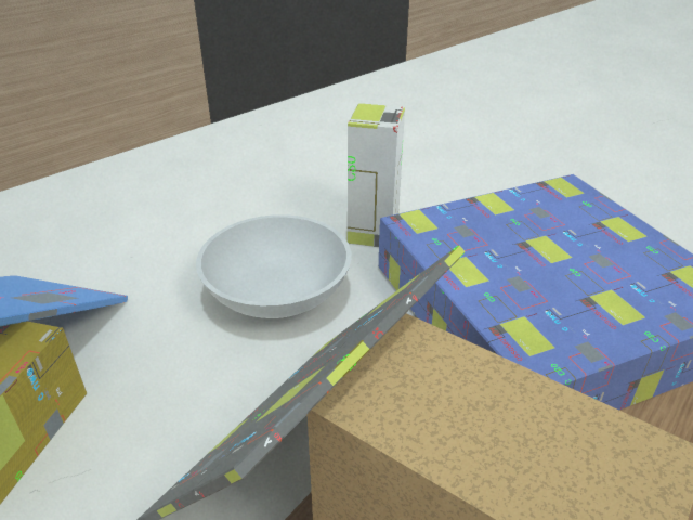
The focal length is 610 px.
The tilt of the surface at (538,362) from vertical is 90 degrees.
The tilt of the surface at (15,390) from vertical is 0 degrees.
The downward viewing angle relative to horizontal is 36 degrees.
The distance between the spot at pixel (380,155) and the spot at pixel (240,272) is 4.6 inches.
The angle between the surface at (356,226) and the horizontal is 90 degrees.
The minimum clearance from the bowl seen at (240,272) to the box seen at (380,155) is 0.9 inches.
